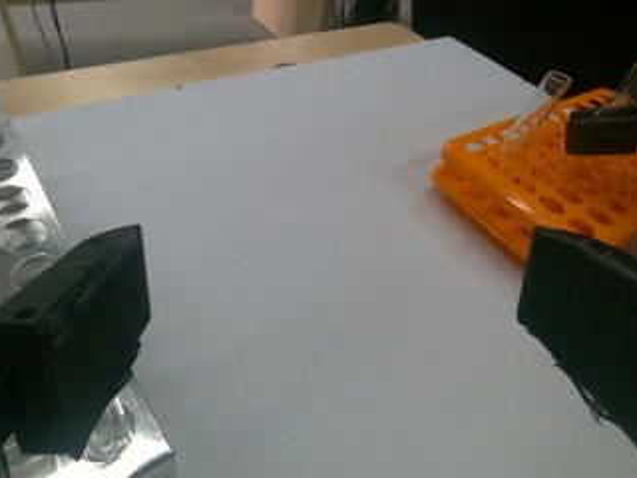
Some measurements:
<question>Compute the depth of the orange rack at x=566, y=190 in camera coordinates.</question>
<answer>31.4 centimetres</answer>
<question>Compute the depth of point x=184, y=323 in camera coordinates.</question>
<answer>24.0 centimetres</answer>
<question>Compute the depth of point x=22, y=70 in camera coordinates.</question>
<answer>133.6 centimetres</answer>
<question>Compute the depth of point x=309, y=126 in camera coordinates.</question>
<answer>39.6 centimetres</answer>
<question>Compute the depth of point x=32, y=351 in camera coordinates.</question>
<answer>5.9 centimetres</answer>
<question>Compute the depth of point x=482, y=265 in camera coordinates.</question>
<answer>31.6 centimetres</answer>
